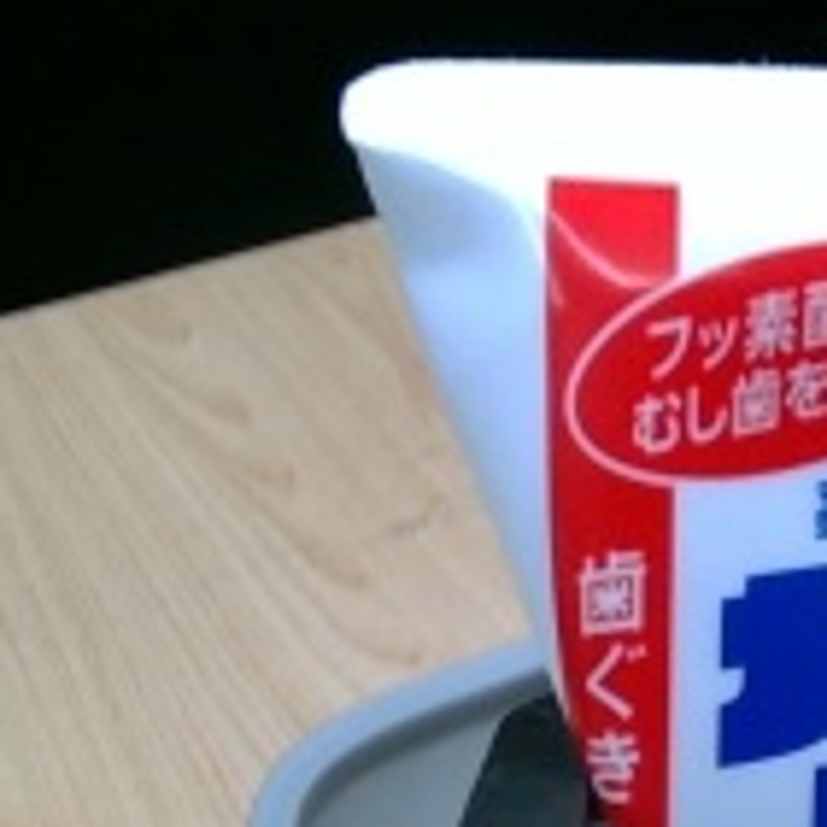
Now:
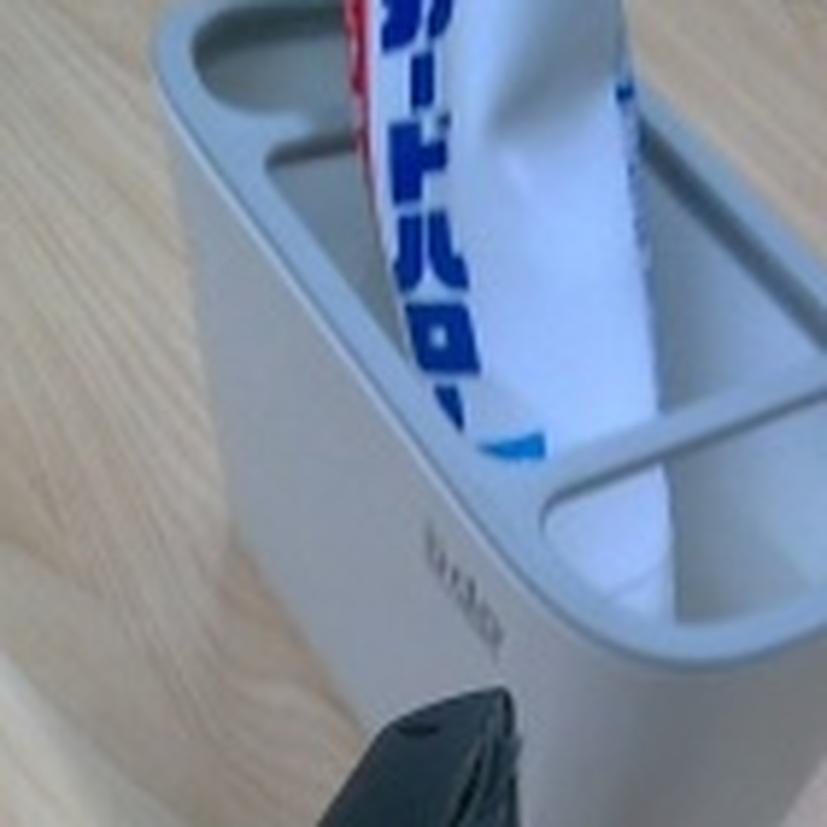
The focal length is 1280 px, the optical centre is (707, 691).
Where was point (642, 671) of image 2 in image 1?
out of view
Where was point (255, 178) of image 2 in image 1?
out of view
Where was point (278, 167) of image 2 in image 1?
out of view
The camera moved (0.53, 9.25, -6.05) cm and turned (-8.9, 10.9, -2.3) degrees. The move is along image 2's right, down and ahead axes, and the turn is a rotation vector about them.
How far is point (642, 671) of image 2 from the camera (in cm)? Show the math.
Same point in image 1: out of view, so can't triangulate
Estimated depth ≈ 16.1 cm
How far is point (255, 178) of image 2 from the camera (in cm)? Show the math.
Same point in image 1: out of view, so can't triangulate
Estimated depth ≈ 18.8 cm
